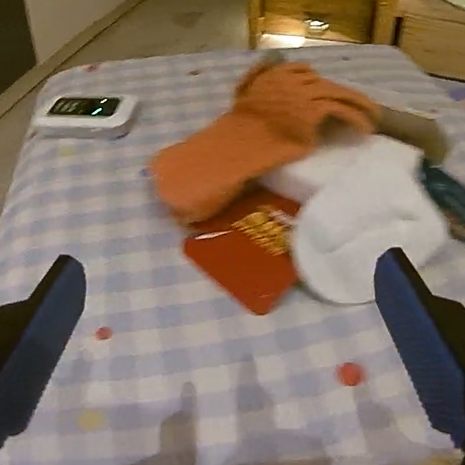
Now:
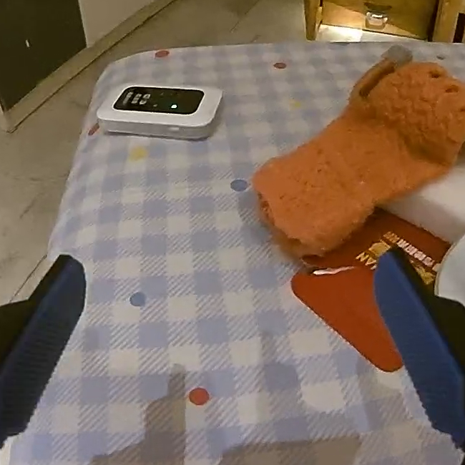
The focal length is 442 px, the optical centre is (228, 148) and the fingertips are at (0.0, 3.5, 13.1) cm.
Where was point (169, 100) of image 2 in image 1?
[93, 106]
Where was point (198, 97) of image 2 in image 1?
[116, 103]
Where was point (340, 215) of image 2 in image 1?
[213, 188]
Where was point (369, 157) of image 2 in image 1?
[244, 142]
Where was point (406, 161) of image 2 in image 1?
[273, 143]
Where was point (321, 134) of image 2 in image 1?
[210, 127]
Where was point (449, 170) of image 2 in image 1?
[312, 149]
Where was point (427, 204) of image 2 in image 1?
[290, 177]
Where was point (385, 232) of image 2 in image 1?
[261, 204]
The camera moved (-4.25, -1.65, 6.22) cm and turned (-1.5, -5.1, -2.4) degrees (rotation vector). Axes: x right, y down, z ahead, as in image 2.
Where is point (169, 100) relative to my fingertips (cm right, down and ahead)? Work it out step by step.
Same point in image 1: (93, 106)
Lens distortion: too large to triangulate
Depth ≈ 35.4 cm
Right of the camera = (x - centre x) · depth / focal length = (169 - 228) · 35.4 / 442 = -4.7 cm
Down from the camera = (y - centre y) · depth / focal length = (100 - 148) · 35.4 / 442 = -3.8 cm
Offset = (right, down, depth) - fingertips = (-4.7, -3.8, 35.4) - (0.0, 3.5, 13.1) = (-4.7, -7.3, 22.3) cm
Is that point where the fingertips would close? no
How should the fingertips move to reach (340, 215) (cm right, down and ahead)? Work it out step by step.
Same point in image 1: (213, 188)
Lens distortion: small
With the camera's turn undone = (213, 188) rotated by (1.5, 5.1, 2.4) degrees = (251, 177)
Shift in x = 251 - 340 = -89 px
Pixels from centre = 251 - 228 = 23 px
Depth = (focal length · move right - pixels from centre · move ahead) / shift = (442 · (-4.25) - 23 · 6.22) / (-89) = (-1878.5 - 143.06) / (-89) = -2021.56 / (-89) = 22.7 cm
Right of the camera ≈ 5.9 cm
Down from the camera ≈ 3.6 cm
Offset = (right, down, depth) - fingertips = (5.9, 3.6, 22.7) - (0.0, 3.5, 13.1) = (5.9, 0.1, 9.6) cm
Is that point where the fingertips would close? no
